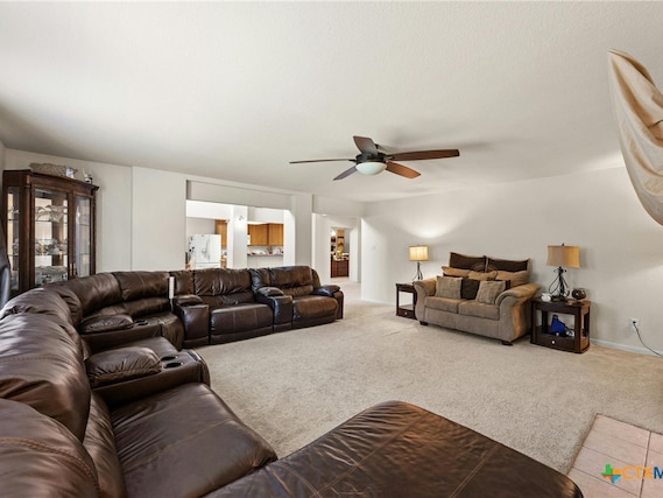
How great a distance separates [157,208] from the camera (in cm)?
479

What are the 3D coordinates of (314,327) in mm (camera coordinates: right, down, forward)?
(-285, 1245, 5028)

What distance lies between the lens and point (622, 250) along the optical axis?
415 centimetres

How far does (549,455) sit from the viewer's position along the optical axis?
78.5 inches

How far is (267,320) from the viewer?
14.9 feet

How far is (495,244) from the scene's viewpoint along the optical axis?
5356 mm

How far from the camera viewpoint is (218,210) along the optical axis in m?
8.45

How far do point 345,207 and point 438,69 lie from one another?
5332 millimetres

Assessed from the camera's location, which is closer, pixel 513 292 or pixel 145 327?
pixel 145 327

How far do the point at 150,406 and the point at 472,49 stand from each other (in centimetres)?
259

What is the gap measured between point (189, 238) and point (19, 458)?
938cm

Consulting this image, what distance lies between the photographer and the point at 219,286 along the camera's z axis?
4765 mm

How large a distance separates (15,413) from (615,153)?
4992 millimetres

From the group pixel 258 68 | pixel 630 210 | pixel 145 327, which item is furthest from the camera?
pixel 630 210

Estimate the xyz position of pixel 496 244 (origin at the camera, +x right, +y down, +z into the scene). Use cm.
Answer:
(277, -8, 534)

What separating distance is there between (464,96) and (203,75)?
1783 millimetres

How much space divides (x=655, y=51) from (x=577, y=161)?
98.5 inches

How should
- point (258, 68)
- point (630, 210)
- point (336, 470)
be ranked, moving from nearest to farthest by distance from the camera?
point (336, 470)
point (258, 68)
point (630, 210)

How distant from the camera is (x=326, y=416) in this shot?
94.3 inches

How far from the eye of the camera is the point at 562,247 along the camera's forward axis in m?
4.21

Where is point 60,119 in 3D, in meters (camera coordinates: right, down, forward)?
(-2.41, -1.15, 2.77)

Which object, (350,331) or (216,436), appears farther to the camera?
(350,331)

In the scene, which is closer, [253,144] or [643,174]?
[643,174]
